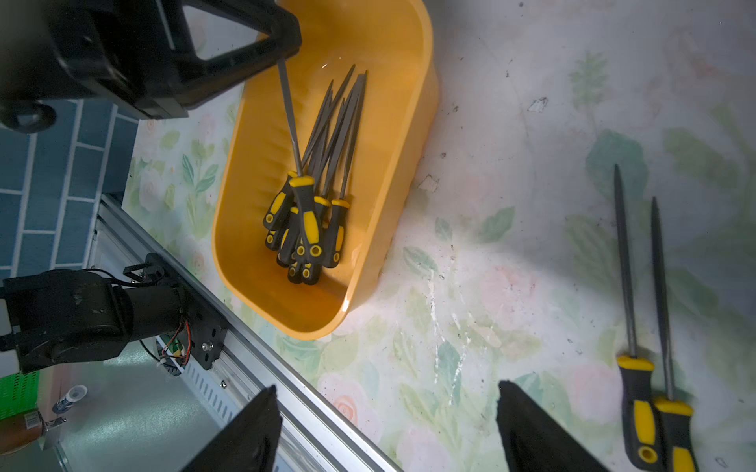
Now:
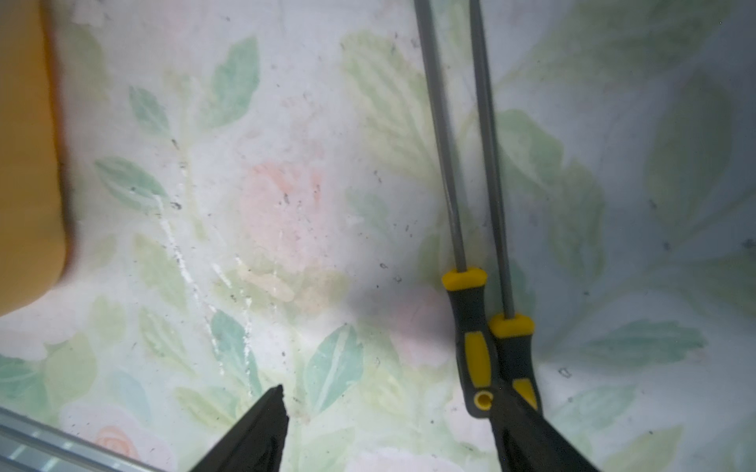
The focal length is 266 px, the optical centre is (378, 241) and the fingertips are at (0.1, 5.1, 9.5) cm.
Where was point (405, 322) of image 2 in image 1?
[580, 383]
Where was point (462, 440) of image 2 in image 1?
out of view
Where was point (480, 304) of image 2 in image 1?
[647, 383]
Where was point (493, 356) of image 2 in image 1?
[657, 424]
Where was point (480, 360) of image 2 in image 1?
[646, 423]
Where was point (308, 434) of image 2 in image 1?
[485, 446]
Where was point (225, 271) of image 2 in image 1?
[459, 319]
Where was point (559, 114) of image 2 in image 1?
[714, 276]
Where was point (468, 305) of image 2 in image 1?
[638, 382]
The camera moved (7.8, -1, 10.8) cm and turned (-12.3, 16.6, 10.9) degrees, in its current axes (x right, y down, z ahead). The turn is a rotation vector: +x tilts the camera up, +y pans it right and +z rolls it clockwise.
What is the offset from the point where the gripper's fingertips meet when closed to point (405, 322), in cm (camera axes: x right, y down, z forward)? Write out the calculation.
Match in image 1: (580, 383)
Lens distortion: small
Without the rotation = (580, 383) rotated by (12.3, -16.6, -10.9) degrees = (482, 276)
Shift in x = 482 - 405 = 77 px
Pixels from centre = 482 - 378 = 104 px
Depth = (focal length * move right - pixels from centre * move ahead) / shift = (266 * 7.8 - 104 * 10.8) / 77 = (2074.8 - 1123.2) / 77 = 951.6 / 77 = 12.4 cm
Right of the camera ~ 1.3 cm
Down from the camera ~ 3.5 cm
Offset = (right, down, depth) - fingertips = (1.3, 3.5, 12.4) - (0.1, 5.1, 9.5) = (1.2, -1.6, 2.9) cm
Would the fingertips close on that exact spot? no
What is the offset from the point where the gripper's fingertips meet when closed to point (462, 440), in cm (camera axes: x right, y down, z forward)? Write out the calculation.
Match in image 1: out of view, so can't triangulate
Estimated depth ~ 13.3 cm
Right of the camera ~ 4.2 cm
Down from the camera ~ 9.3 cm
Offset = (right, down, depth) - fingertips = (4.2, 9.3, 13.3) - (0.1, 5.1, 9.5) = (4.1, 4.2, 3.8) cm
Would the fingertips close on that exact spot? no
